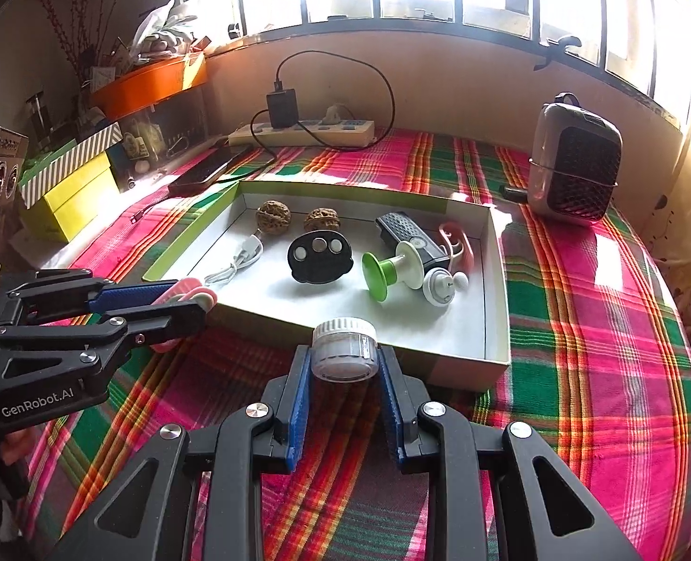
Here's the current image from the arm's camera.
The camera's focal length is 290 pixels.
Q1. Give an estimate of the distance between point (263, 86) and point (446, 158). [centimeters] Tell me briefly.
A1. 40.1 centimeters

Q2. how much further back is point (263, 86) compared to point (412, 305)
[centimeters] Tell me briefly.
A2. Roughly 29.1 centimeters.

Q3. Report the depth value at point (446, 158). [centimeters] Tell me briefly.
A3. Roughly 37.7 centimeters from the viewpoint.

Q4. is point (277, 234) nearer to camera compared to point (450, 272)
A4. no

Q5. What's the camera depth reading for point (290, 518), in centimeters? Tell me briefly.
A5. Its depth is about 10.4 centimeters.

